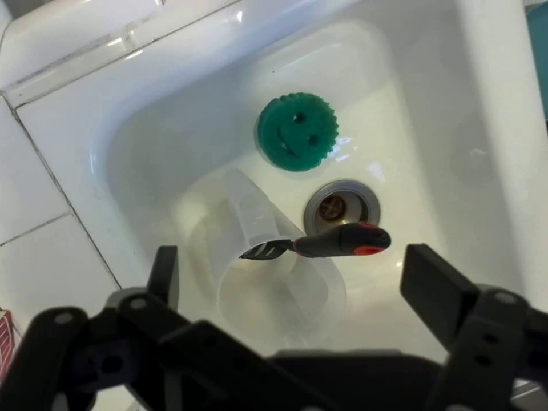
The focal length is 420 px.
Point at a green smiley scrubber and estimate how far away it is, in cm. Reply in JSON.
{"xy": [298, 132], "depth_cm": 52.1}
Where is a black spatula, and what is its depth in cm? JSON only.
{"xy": [338, 240], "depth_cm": 29.4}
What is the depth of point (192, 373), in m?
0.086
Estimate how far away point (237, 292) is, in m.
0.597
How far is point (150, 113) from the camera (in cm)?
51.7
